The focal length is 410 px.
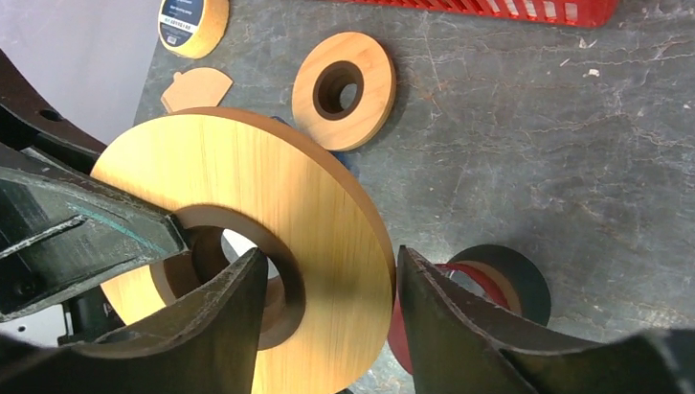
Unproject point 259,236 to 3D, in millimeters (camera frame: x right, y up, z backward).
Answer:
(-28, -13, -132)

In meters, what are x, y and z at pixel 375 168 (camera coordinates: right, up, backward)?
(0.028, 0.029, -0.419)

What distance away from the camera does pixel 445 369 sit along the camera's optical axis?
88 millimetres

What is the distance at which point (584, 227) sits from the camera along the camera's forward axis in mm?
318

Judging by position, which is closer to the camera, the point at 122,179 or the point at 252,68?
the point at 122,179

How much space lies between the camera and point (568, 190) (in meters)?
0.326

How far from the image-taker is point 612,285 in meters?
0.305

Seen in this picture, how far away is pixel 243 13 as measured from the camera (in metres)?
0.544

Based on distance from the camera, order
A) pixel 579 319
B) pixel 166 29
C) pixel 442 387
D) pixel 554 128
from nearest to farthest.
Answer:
pixel 442 387 → pixel 579 319 → pixel 554 128 → pixel 166 29

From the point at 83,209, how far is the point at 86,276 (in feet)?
0.092

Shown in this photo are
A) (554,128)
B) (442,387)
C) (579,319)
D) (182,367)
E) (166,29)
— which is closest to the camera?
(182,367)

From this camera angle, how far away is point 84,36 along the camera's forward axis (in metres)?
0.621

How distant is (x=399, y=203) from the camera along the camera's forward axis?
0.402m

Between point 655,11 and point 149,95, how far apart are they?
0.636 metres

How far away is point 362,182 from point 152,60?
44.3 centimetres

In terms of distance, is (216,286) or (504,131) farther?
(504,131)

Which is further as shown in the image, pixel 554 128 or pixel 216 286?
pixel 554 128

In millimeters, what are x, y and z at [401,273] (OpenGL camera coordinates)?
(19, -27, -144)

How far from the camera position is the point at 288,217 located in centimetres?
12.7

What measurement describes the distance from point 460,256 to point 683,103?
0.617 ft

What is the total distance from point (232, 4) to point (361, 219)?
1.757 ft

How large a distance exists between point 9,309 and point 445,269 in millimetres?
208

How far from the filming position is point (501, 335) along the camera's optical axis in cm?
7.2
